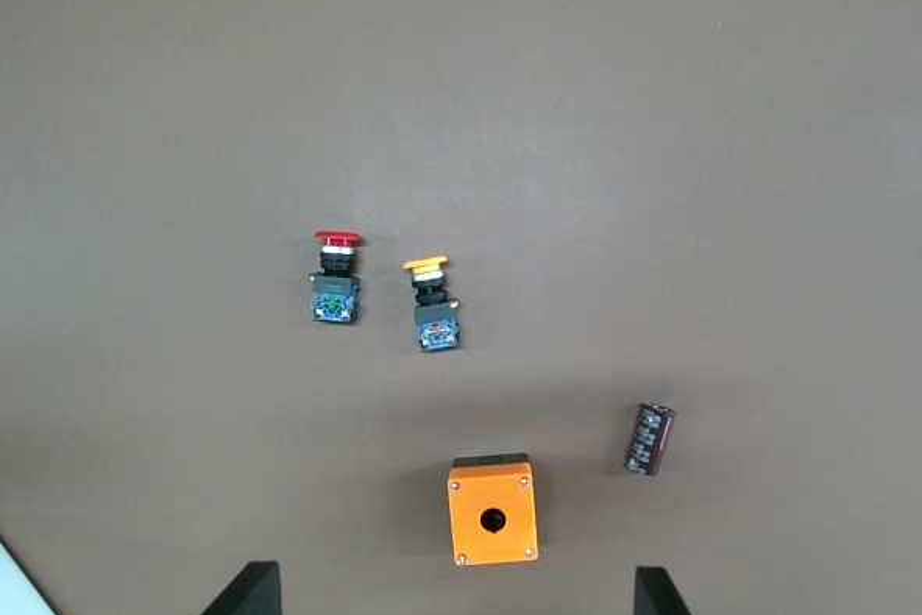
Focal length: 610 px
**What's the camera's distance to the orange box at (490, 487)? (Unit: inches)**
20.0 inches or so.

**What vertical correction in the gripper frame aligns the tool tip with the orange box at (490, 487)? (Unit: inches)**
Move the gripper 3.4 inches down.

